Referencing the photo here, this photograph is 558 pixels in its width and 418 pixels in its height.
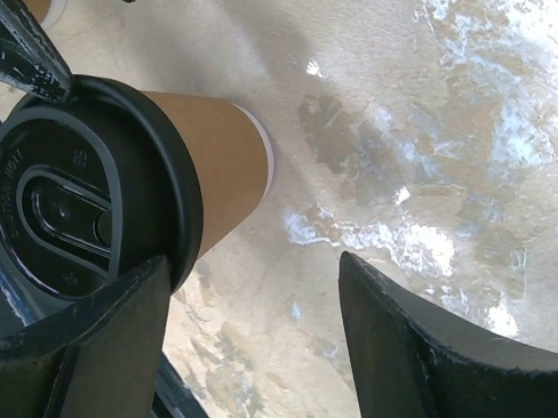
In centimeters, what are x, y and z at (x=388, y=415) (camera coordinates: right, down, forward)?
(2.3, 4.3, 9.4)

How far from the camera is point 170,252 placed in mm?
143

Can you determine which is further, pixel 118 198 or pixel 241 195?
pixel 241 195

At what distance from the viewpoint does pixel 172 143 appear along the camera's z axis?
13.7 cm

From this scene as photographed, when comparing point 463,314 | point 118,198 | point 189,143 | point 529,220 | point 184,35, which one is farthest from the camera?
point 184,35

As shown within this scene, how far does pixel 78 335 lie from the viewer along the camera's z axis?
79mm

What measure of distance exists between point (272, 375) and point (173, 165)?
170mm

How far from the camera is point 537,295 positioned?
18.9 centimetres

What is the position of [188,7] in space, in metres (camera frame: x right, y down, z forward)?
(-0.046, -0.101, 0.223)

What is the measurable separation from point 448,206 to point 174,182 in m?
0.12

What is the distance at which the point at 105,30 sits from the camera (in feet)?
0.81

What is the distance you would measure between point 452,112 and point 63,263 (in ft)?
0.52

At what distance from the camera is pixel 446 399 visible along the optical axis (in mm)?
66

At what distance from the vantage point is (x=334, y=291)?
0.23m

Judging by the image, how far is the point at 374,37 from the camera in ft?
0.62

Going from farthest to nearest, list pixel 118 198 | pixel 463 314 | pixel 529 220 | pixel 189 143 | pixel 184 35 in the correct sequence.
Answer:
pixel 184 35 > pixel 463 314 > pixel 529 220 > pixel 189 143 > pixel 118 198

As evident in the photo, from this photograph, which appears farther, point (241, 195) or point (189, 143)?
point (241, 195)

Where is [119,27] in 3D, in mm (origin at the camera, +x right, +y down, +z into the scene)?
(-88, -100, 244)

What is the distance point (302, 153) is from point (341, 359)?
0.11 meters

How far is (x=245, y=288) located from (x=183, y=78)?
120 millimetres

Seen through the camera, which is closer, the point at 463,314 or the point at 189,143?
the point at 189,143

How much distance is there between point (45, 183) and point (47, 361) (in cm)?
10.4

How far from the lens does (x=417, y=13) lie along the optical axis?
7.10 inches
